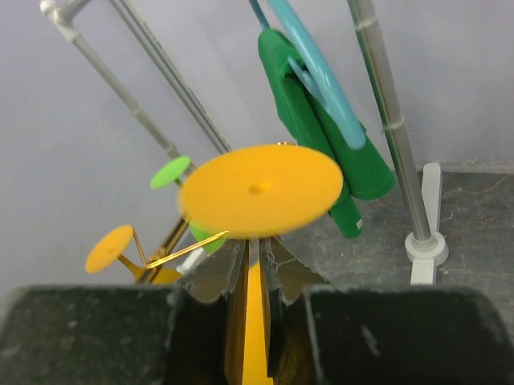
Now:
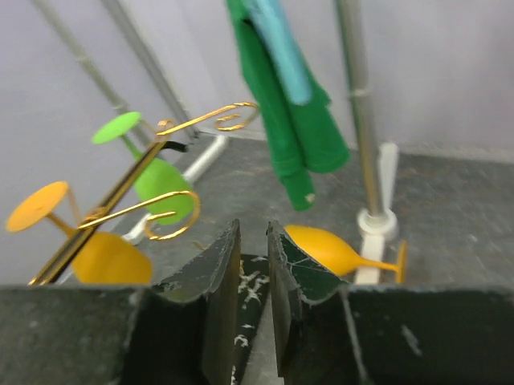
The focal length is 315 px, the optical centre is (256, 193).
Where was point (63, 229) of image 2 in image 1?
[130, 268]
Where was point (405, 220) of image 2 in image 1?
[455, 241]
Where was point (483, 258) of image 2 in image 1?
out of view
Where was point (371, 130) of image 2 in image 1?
[409, 158]
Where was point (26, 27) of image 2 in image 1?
[90, 89]
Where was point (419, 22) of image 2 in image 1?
[449, 46]
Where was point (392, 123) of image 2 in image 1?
[432, 143]
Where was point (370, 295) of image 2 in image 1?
on the gripper
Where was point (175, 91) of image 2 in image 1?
[216, 128]
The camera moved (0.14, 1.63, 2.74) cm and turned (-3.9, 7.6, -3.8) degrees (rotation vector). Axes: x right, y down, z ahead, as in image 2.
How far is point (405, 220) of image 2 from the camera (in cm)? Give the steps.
In image 1: (455, 241)
Lens distortion: small
Corrected for the turn = (455, 241) rotated by (3.9, -7.6, 3.8) degrees = (397, 227)
Disparity in x = 397 - 405 = -8 px, too small to triangulate
Depth by eye ~ 50.0 cm
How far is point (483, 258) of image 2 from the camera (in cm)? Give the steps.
In image 1: out of view, so can't triangulate
Depth by eye ~ 41.6 cm
